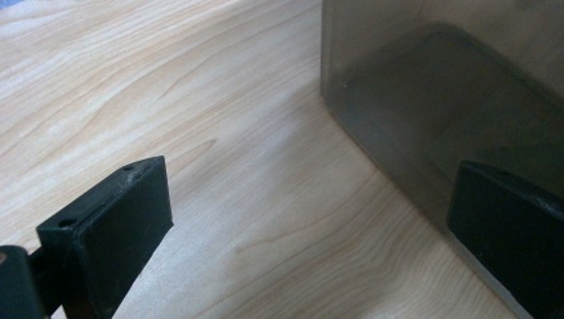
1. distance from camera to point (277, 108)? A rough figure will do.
Maybe 7 inches.
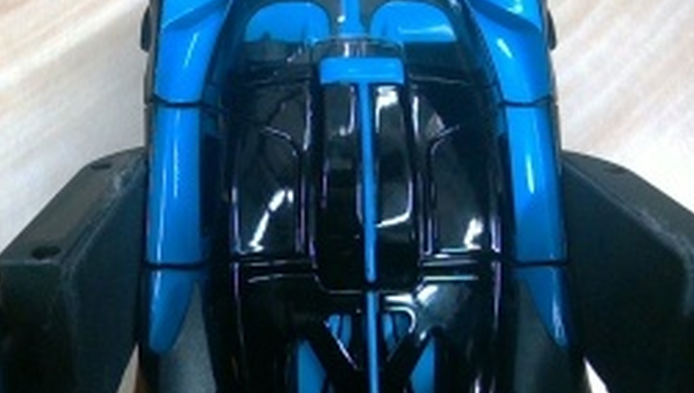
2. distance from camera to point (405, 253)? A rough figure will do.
Maybe 3 inches.
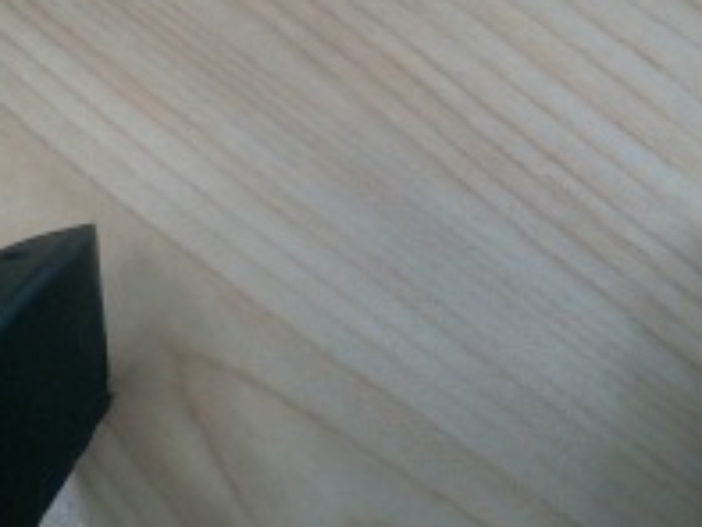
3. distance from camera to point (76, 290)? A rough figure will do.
Maybe 3 inches.
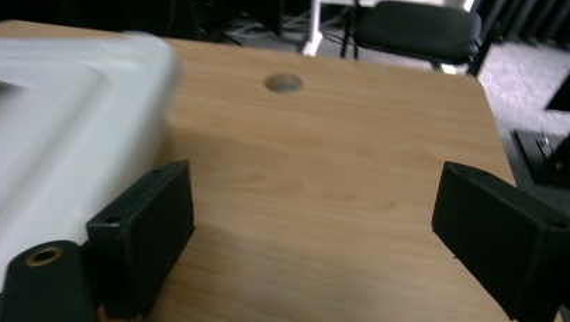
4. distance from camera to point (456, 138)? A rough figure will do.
Maybe 13 inches.
